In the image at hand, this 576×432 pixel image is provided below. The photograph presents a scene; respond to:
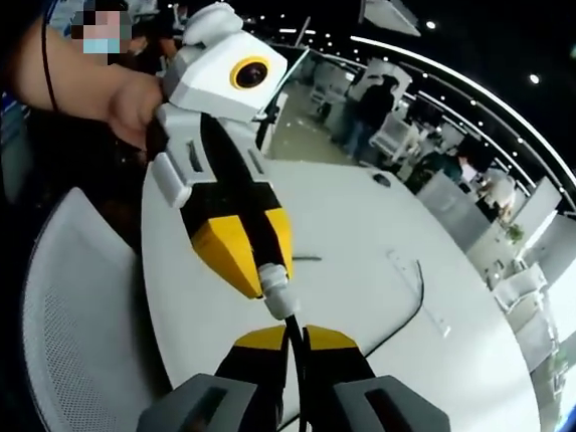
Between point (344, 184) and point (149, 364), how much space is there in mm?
775

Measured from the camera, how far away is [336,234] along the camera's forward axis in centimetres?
53.2

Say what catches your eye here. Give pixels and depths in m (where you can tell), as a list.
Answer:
- mesh chair (78,326)
- gland (276,288): 0.116 m
- cable (298,349)

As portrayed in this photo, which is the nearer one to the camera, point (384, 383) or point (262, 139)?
point (384, 383)

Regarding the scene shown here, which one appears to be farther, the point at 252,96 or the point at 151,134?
the point at 252,96

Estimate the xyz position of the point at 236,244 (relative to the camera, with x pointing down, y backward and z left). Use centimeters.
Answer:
(1.5, -11.0, 2.7)

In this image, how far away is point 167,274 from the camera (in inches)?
12.01

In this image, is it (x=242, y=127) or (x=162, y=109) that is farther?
(x=242, y=127)

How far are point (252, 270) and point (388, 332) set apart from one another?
0.40 m

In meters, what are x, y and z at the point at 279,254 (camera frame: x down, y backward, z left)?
(0.024, -0.129, 0.005)

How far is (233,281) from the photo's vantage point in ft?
0.37

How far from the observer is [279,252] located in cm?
12.9

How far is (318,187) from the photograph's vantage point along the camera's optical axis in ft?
2.22

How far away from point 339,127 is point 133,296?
11.597 ft

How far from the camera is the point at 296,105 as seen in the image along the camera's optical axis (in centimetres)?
428.9

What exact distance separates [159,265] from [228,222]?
0.28 metres

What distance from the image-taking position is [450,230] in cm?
86.4

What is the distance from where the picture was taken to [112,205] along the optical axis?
53.2 centimetres
